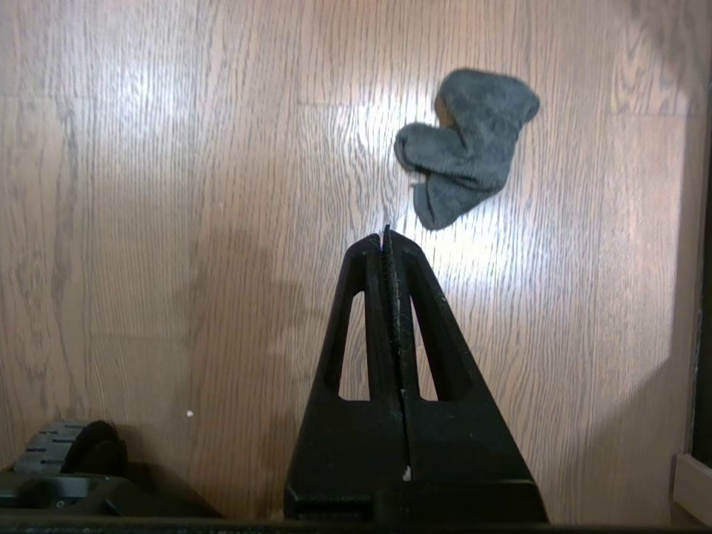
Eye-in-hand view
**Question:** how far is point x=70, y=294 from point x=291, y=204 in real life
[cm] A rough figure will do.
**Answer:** A straight line from point x=291, y=204 to point x=70, y=294 would be 31 cm long.

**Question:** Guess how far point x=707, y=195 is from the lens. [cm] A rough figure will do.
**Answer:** The z-distance from the camera to point x=707, y=195 is 61 cm.

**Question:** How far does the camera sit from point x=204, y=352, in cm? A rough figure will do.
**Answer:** Measured from the camera, point x=204, y=352 is 60 cm away.

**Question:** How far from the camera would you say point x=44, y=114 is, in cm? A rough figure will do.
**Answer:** The distance from the camera to point x=44, y=114 is 59 cm.

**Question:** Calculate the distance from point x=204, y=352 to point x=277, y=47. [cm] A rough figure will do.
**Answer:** Point x=277, y=47 lies at a distance from point x=204, y=352 of about 39 cm.

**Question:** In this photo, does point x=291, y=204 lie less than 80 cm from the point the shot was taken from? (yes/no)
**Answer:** Yes.

